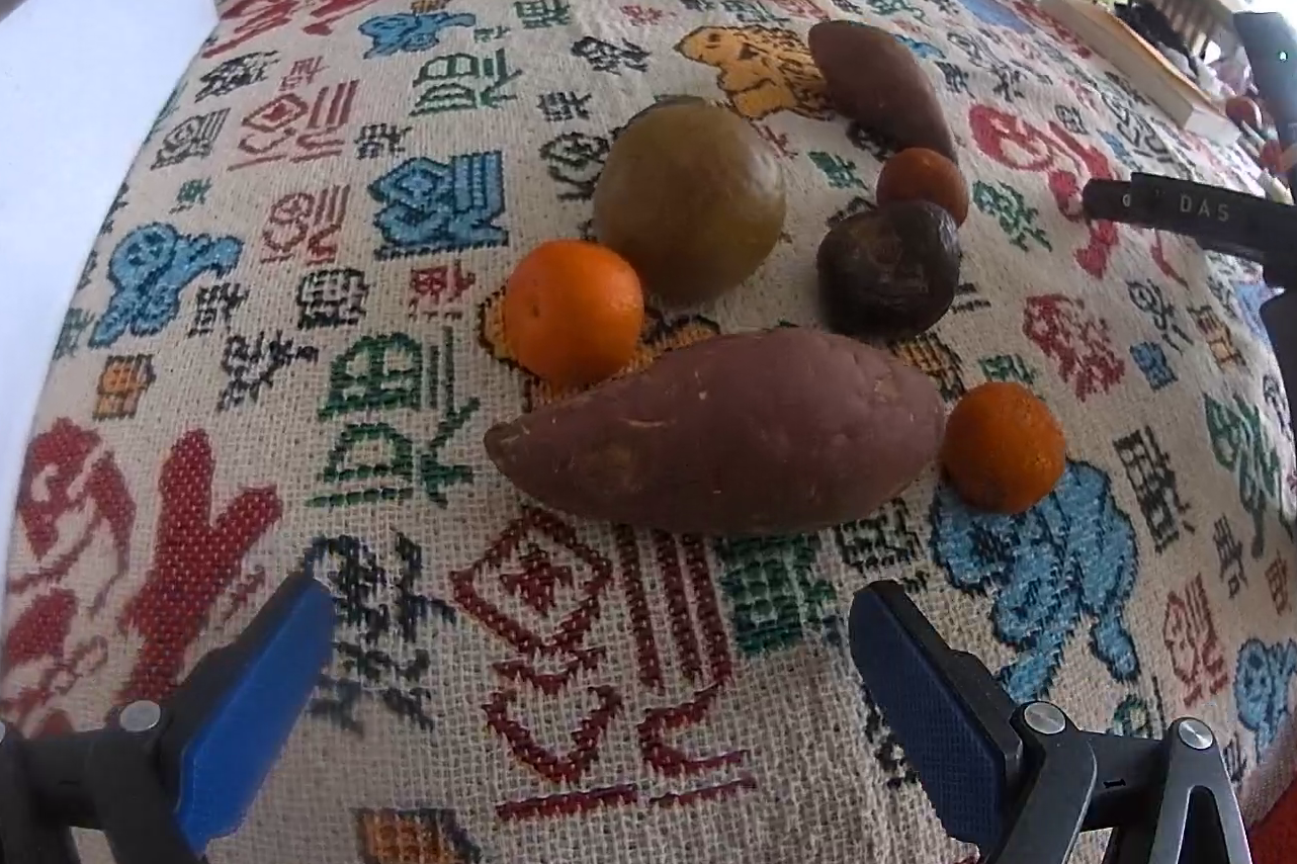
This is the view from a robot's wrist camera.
(1) What's the minimum gripper opening that fits around the sweet potato at pixel (784, 431)? I need it in millimeters. Just the number.
Solution: 36
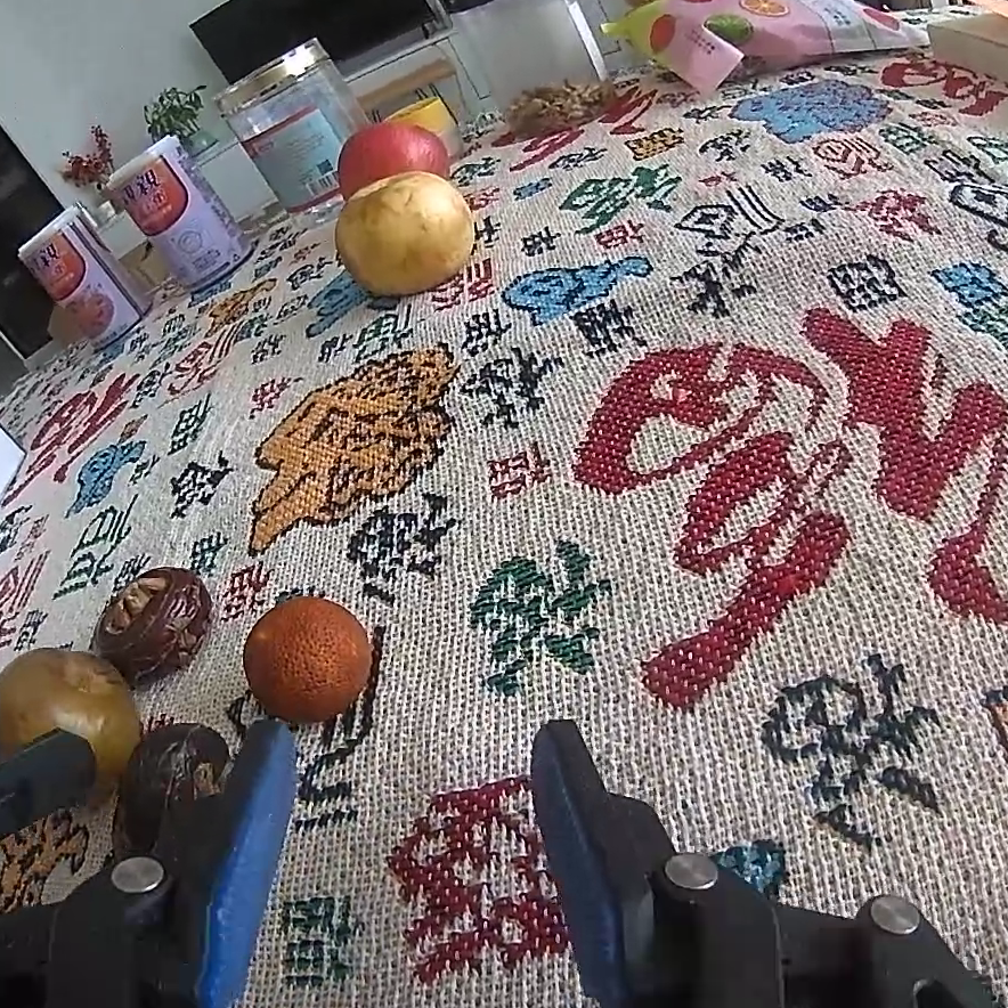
(2) What's the minimum gripper opening that fits around the small orange at pixel (306, 648)? I need it in millimeters. Just the number.
Solution: 31
